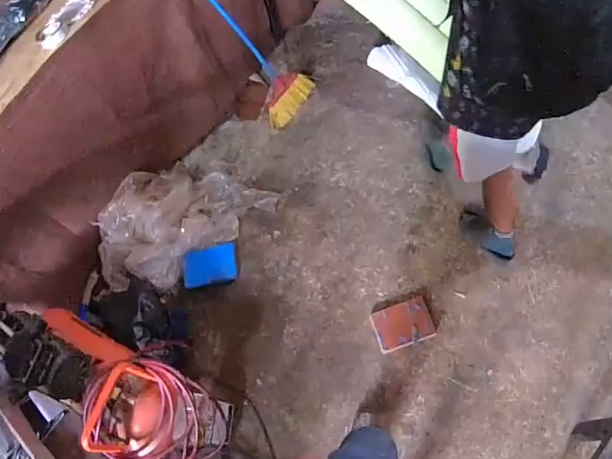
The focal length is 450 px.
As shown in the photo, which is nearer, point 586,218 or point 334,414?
point 334,414

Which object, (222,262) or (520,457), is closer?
(520,457)

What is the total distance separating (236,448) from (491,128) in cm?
121.1

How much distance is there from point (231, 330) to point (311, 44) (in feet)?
4.86

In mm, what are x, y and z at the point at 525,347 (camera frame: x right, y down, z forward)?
(745, 385, 1358)

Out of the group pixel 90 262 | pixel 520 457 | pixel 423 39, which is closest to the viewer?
pixel 520 457

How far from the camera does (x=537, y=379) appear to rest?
51.69 inches

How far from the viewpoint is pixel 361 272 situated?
161.4 cm

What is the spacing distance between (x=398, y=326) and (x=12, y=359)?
3.972ft

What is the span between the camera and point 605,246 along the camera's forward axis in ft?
4.81

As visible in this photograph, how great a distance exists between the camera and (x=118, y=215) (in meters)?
1.73

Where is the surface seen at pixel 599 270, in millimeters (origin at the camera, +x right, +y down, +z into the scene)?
(1107, 128, 1434)

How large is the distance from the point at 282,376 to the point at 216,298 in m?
0.38

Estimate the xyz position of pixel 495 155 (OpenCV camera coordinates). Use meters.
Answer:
(0.543, -0.224, 1.211)

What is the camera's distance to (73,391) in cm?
118.0

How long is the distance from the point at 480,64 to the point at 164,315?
1375 mm

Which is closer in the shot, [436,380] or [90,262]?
[436,380]

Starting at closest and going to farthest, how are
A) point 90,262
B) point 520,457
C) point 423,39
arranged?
point 520,457 → point 423,39 → point 90,262

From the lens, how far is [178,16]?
1.60 metres

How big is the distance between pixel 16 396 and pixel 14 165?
92.4 cm

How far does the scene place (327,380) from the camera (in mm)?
1440

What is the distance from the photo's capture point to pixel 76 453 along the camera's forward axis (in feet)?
4.63

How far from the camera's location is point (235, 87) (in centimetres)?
197.4
